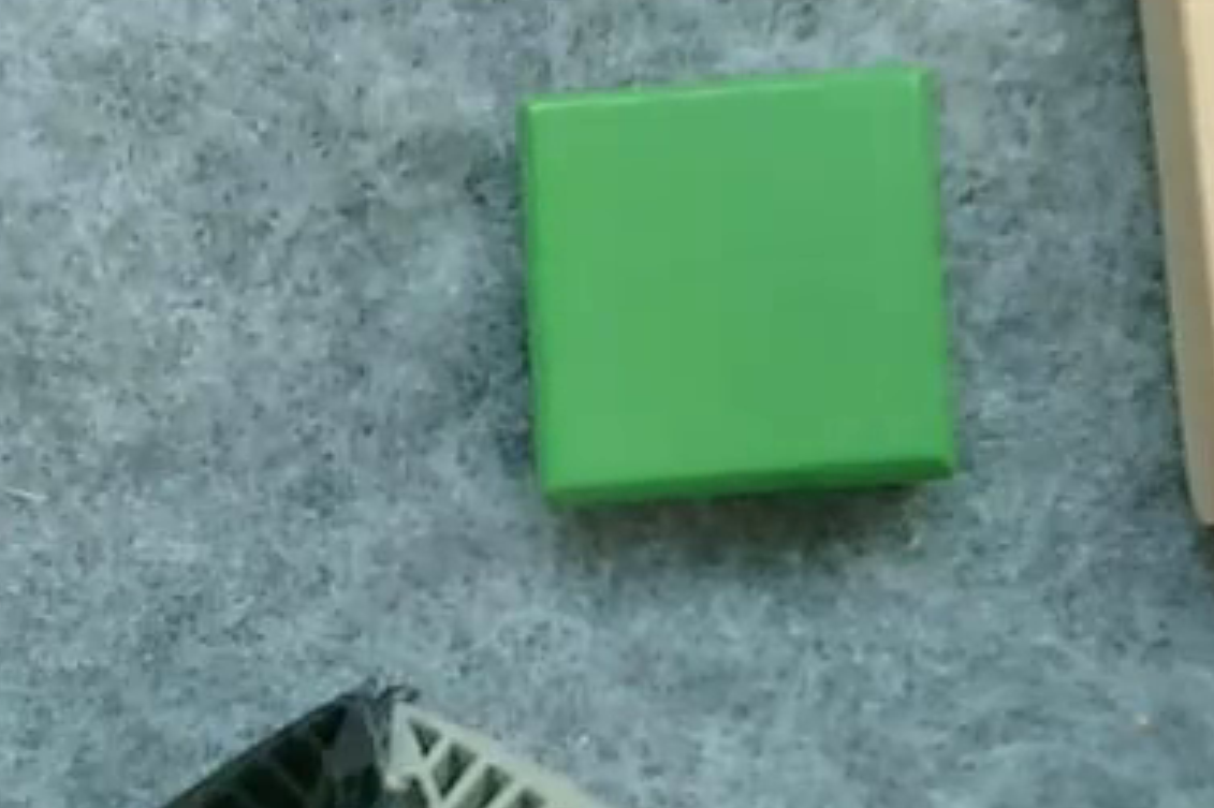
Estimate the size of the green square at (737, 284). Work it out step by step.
Real size: about 3.4 cm
Edge pixels: (528, 298), (943, 272)
Size in the image = sqrt((943 - 528)^2 + (298 - 272)^2) = 416 px
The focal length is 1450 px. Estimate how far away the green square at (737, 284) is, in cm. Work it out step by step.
Depth = focal length * real size / size in the image = 1450 * 3.4 / 416 = 11.9 cm
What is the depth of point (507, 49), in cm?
13.4
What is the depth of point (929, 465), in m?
0.121
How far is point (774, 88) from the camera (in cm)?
12.3
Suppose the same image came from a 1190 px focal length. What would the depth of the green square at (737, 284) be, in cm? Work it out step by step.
Depth = focal length * real size / size in the image = 1190 * 3.4 / 416 = 9.7 cm
